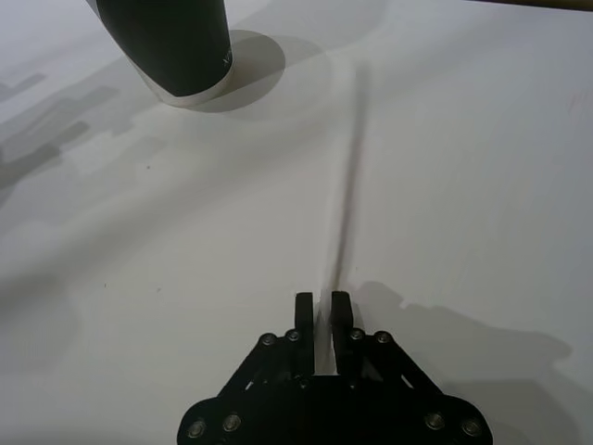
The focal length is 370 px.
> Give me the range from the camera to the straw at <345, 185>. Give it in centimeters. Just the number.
21.8
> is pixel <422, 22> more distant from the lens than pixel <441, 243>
Yes.
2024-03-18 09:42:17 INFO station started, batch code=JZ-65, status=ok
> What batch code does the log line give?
Batch code JZ-65
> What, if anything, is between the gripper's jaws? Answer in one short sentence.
A thin white stick that looks like a straw is between the jaws.
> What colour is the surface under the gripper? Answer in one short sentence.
The surface is white.
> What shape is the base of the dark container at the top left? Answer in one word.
Round
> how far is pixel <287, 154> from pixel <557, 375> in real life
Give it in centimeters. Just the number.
18.1
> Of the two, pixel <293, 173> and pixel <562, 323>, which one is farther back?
pixel <293, 173>
